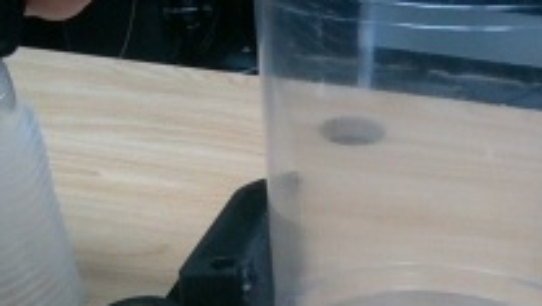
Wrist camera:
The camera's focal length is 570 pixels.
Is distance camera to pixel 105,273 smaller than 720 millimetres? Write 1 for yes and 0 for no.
1

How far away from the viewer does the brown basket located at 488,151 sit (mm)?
No brown basket in view, so I can't say.

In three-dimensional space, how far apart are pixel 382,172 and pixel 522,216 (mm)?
18 millimetres.

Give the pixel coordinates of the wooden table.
149,143

